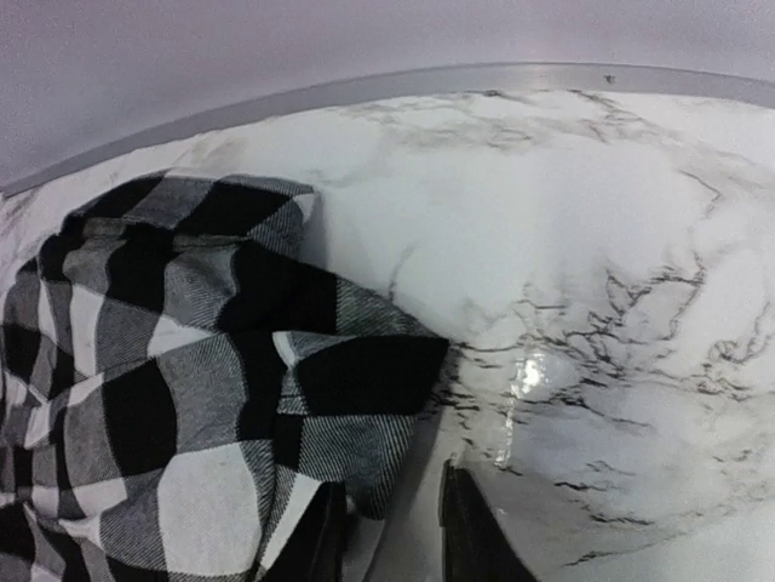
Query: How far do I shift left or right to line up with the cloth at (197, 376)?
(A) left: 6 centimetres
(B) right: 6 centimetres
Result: A
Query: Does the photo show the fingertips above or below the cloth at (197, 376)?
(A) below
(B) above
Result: A
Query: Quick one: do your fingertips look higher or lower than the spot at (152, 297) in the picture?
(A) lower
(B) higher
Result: A
